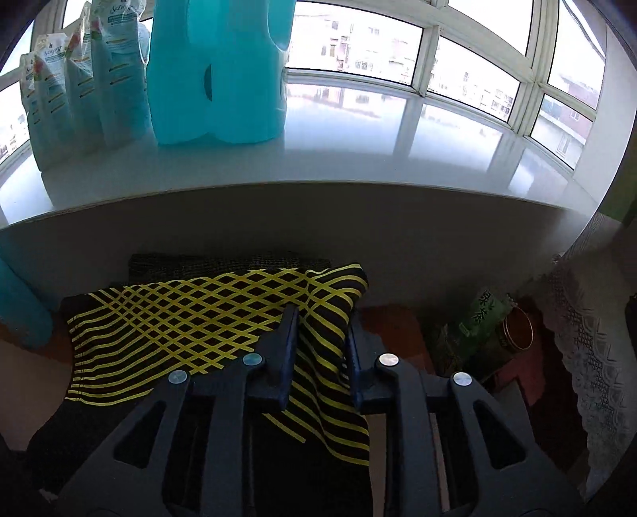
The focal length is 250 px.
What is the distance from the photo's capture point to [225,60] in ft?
0.359

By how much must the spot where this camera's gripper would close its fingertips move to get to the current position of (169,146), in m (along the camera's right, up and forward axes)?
(-0.111, 0.115, 0.013)

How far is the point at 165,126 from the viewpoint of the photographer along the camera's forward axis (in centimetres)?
12.9

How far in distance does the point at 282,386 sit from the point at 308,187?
3.64 inches

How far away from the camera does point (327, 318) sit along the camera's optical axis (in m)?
0.096

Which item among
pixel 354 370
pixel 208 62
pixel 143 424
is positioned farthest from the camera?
pixel 208 62

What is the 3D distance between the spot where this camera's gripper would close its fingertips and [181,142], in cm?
15.4

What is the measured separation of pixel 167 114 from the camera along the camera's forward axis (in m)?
0.123

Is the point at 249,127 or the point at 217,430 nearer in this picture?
the point at 217,430

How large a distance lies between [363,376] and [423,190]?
0.107 m

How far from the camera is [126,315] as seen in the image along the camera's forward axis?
116mm

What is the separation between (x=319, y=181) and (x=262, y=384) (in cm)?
9.5

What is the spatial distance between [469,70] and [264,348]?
1074mm

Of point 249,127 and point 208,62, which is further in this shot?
point 249,127

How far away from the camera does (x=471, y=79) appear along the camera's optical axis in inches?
24.36

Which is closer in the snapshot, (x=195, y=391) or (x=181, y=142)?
(x=195, y=391)

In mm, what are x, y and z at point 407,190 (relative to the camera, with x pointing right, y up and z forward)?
(49, 35, 128)

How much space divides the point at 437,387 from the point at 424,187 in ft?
0.351

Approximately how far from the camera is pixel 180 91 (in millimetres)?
111

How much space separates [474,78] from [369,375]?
3.511 feet

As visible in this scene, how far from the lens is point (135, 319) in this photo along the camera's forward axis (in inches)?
4.52

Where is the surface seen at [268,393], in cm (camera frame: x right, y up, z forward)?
(-1.4, -4.0, 6.1)

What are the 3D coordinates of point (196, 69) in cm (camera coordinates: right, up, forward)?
(-7.7, 11.4, 10.5)

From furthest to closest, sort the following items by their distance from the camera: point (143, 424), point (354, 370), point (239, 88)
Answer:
point (239, 88)
point (354, 370)
point (143, 424)

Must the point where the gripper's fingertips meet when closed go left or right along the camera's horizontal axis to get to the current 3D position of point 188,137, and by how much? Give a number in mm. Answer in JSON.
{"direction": "left", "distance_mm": 94}

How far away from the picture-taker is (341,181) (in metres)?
0.121
